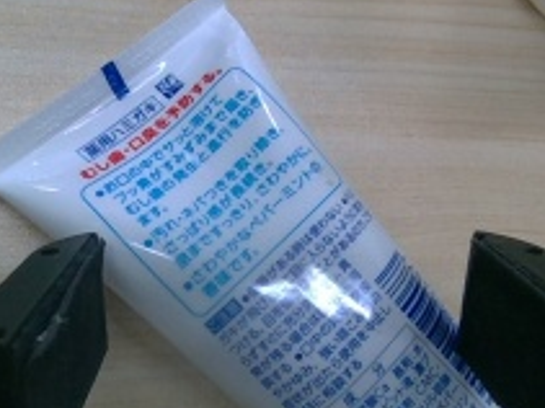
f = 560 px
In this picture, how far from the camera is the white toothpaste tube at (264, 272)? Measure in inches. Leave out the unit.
4.1
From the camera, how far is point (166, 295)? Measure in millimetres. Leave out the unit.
103
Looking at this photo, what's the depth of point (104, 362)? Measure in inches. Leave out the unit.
4.5
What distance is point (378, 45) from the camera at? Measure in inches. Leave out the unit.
5.8
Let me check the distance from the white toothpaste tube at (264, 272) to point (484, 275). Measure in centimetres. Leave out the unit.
3.7
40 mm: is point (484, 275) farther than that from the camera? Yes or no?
yes
